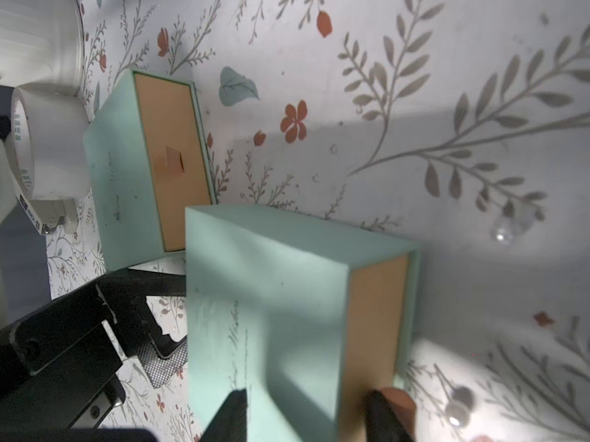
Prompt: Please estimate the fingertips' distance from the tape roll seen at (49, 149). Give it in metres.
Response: 0.315 metres

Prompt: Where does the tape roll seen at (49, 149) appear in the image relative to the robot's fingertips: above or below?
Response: above

